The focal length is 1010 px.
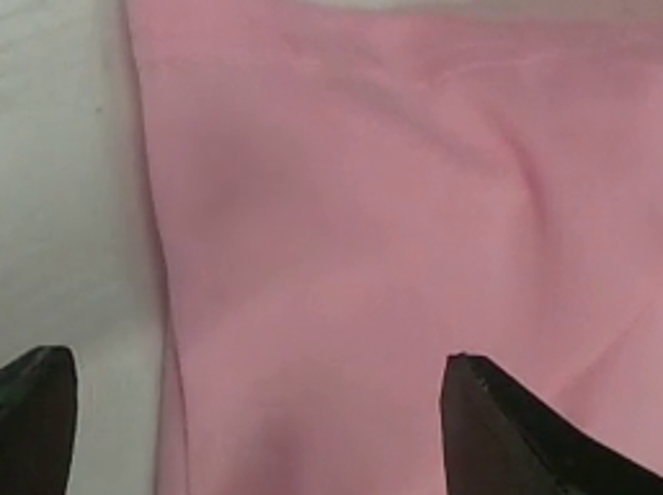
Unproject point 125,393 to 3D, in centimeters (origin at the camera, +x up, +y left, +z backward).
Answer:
(-2.8, 4.0, -19.4)

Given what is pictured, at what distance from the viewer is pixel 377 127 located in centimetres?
23.1

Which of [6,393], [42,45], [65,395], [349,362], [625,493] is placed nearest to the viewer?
[625,493]

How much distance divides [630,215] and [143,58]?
4.82 inches

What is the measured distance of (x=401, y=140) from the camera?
0.236 metres

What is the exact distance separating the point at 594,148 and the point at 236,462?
0.367 feet

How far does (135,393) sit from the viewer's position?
196 mm

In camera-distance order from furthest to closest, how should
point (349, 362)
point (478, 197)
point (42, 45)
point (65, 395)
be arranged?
point (478, 197)
point (349, 362)
point (42, 45)
point (65, 395)

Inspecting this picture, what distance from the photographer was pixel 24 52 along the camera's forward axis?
17.8cm

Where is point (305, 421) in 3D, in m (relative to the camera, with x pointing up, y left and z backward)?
(-0.038, 0.006, -0.222)

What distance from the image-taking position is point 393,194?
0.235 m

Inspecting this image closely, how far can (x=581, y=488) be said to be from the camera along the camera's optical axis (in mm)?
91

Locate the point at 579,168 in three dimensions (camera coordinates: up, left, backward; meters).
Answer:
(0.019, -0.059, -0.243)

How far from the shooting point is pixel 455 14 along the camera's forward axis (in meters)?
0.247

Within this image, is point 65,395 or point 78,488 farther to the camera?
point 78,488

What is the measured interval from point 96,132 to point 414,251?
0.086 m

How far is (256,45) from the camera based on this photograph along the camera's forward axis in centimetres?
20.9

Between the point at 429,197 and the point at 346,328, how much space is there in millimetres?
39

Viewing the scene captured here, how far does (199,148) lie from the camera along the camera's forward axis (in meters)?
0.201

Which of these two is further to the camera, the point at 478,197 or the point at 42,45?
the point at 478,197

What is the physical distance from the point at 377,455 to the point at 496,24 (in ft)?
0.361

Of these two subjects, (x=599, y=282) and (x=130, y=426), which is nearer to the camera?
(x=130, y=426)

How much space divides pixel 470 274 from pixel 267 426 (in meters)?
0.068
